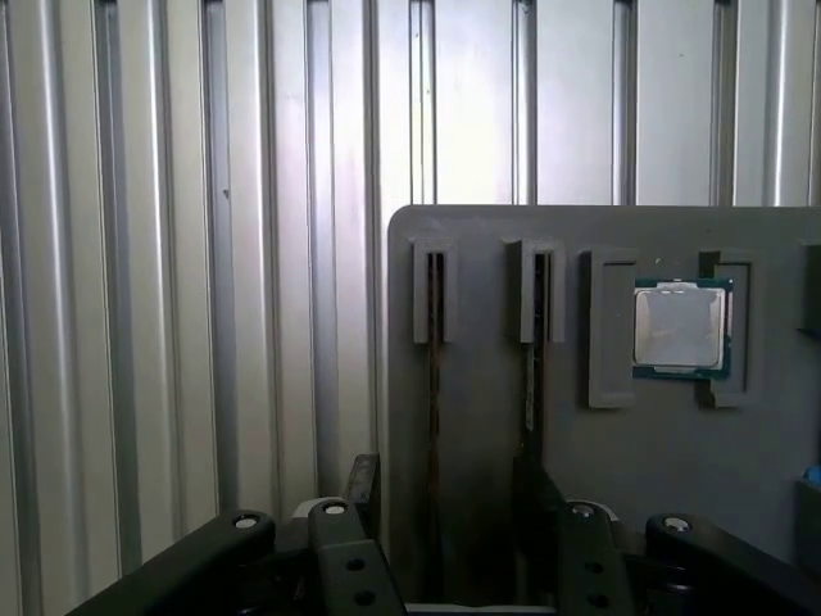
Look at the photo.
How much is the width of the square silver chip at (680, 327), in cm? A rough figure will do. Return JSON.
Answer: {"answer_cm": 3}
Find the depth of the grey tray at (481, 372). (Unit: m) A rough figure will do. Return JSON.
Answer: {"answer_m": 0.19}
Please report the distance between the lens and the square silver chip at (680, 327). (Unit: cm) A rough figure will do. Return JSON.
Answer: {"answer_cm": 18}
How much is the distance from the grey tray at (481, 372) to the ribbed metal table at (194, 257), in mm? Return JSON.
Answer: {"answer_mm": 118}
